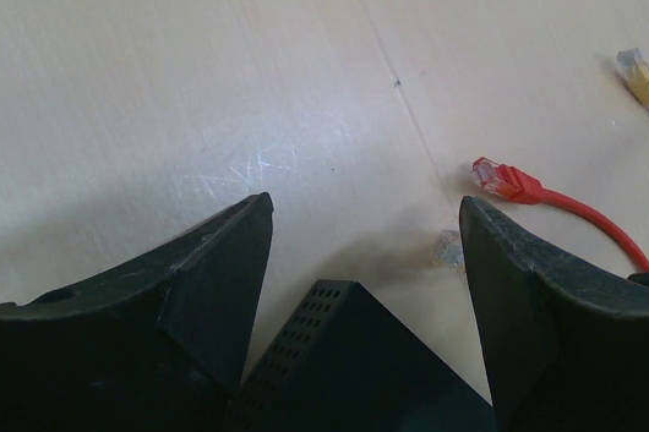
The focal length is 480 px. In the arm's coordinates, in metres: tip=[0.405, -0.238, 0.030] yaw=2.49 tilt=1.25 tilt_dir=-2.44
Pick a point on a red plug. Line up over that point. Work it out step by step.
Red plug: at (503, 181)
Spot straight below the gripper: (334, 214)
Offset right in the picture ≈ 0.070 m
Offset up in the picture ≈ 0.017 m
Picture right, in the arm's axes = (cos(yaw), sin(yaw)) = (cos(2.49), sin(2.49)) = (-0.795, 0.606)
Picture up, in the arm's axes = (-sin(yaw), cos(yaw)) = (-0.606, -0.795)
Move = offset right * picture right + offset up * picture up = 0.070 * (-0.795, 0.606) + 0.017 * (-0.606, -0.795) = (-0.066, 0.029) m
New position = tip + move = (0.405, -0.238) + (-0.066, 0.029) = (0.339, -0.209) m
Distance to move = sqrt((-0.066)^2 + 0.029^2) = 0.072 m
Lined up before moving (within 0.02 m)? 0.072 >= 0.02, so no
